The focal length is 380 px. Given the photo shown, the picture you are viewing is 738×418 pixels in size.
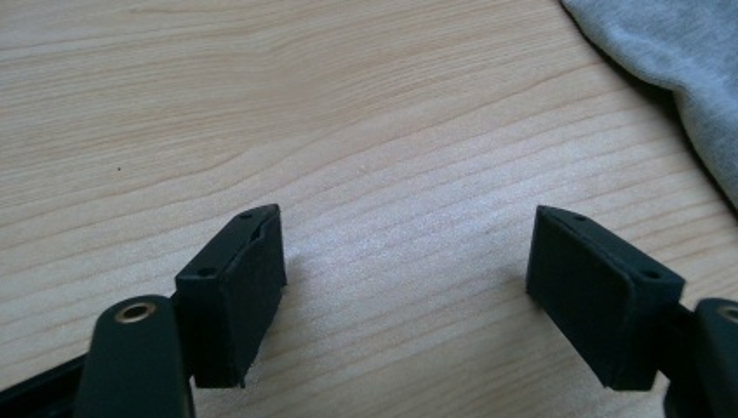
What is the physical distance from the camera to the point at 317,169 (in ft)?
0.41

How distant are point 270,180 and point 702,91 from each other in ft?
0.49

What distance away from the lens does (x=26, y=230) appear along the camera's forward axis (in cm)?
11.5

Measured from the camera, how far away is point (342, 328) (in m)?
0.10

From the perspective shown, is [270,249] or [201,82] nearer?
[270,249]

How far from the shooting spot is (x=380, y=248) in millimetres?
111

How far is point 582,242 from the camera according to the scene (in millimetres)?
72

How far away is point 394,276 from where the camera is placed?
107mm

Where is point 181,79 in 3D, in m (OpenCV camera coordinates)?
(-0.073, -0.051, 0.146)

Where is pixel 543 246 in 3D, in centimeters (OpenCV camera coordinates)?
(3.9, 0.8, 8.4)

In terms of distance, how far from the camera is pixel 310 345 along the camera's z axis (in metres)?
0.10

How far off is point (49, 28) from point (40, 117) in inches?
2.11

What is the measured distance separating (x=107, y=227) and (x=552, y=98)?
0.519ft

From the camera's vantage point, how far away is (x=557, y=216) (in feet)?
0.27

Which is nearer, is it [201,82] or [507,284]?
[507,284]

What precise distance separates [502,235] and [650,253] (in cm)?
4.3

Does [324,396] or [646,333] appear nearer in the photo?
[646,333]

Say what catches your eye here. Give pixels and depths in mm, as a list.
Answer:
- grey fabric [670, 60]: 135 mm
